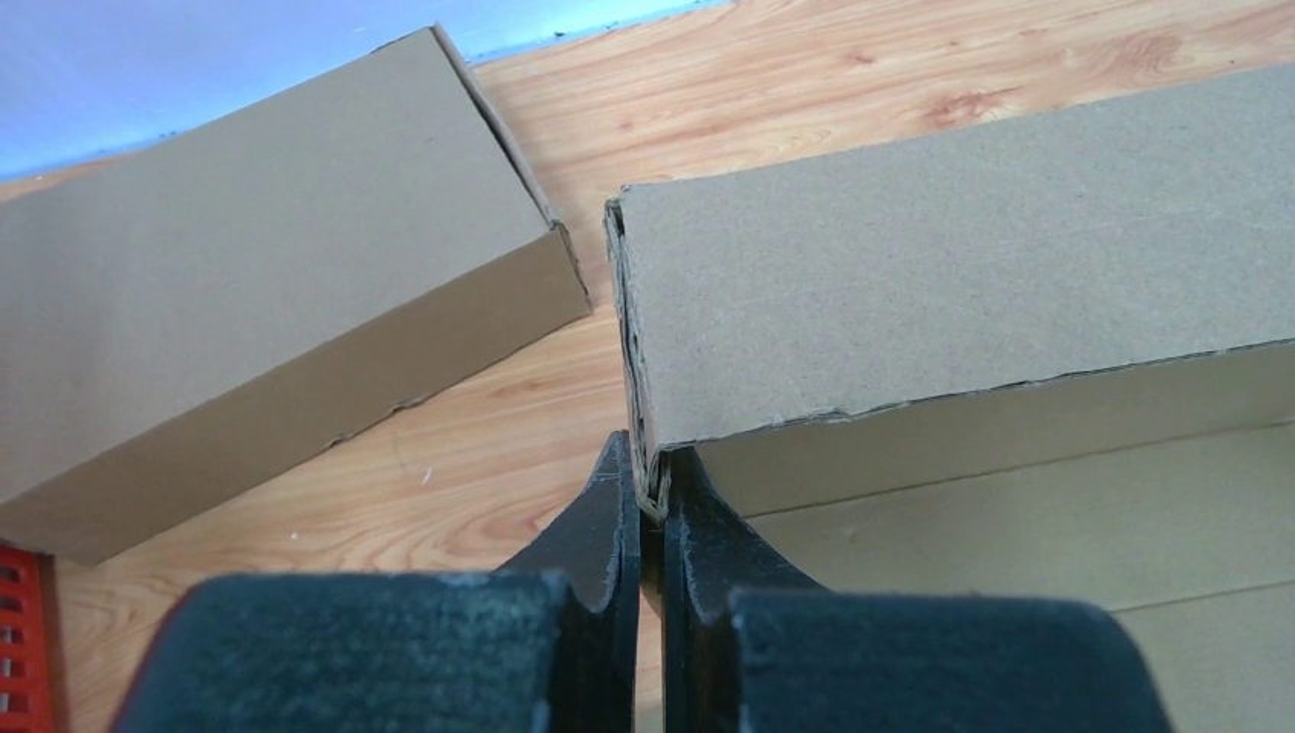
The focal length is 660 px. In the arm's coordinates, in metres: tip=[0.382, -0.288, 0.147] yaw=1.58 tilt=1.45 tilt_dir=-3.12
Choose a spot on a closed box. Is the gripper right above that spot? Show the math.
Closed box: pixel (260, 336)
Spot straight below the gripper: (652, 449)
Gap right in the image ≈ -0.176 m
Gap up in the image ≈ 0.094 m
Image right, in the arm's axes = (cos(yaw), sin(yaw)) = (cos(1.58), sin(1.58)) = (-0.009, 1.000)
Image up, in the arm's axes = (-sin(yaw), cos(yaw)) = (-1.000, -0.009)
Move = gap right × image right + gap up × image up = -0.176 × (-0.009, 1.000) + 0.094 × (-1.000, -0.009) = (-0.092, -0.177) m
Goal = tip + move = (0.382, -0.288) + (-0.092, -0.177) = (0.290, -0.465) m
Length of the move = √((-0.092)² + (-0.177)²) = 0.199 m
Lined up (within 0.02 m)? 0.199 ≥ 0.02, so no
